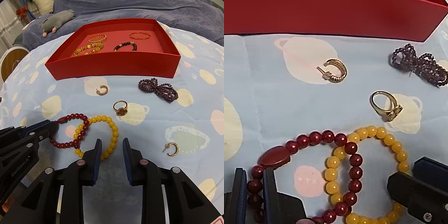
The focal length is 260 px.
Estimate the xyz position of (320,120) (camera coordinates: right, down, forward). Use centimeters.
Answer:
(-0.9, 0.5, 16.0)

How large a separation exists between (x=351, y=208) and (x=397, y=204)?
35mm

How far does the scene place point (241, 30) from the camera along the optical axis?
16.1 centimetres

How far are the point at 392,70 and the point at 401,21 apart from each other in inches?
1.72

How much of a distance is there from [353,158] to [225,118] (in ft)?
0.25

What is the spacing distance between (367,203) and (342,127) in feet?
0.17

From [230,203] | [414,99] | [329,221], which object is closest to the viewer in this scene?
[230,203]

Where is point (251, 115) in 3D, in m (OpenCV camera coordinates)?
(-0.049, 0.002, 0.142)

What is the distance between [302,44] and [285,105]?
0.173 ft

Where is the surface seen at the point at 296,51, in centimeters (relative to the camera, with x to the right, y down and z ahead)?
(-2.7, -4.3, 17.6)

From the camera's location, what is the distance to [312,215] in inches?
5.15

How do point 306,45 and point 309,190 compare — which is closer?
point 309,190

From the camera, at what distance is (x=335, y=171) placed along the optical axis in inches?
5.67

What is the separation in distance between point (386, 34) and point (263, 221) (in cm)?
17.8

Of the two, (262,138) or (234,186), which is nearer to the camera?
(234,186)

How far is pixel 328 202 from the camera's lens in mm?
138

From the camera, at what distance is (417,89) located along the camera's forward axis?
8.29 inches

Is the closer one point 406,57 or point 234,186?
point 234,186

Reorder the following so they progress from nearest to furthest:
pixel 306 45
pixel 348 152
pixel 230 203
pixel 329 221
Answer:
1. pixel 230 203
2. pixel 329 221
3. pixel 348 152
4. pixel 306 45

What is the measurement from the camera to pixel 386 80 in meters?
0.20

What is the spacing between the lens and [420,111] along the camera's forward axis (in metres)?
0.20

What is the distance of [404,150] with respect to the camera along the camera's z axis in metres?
0.17

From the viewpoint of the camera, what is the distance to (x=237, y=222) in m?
0.07
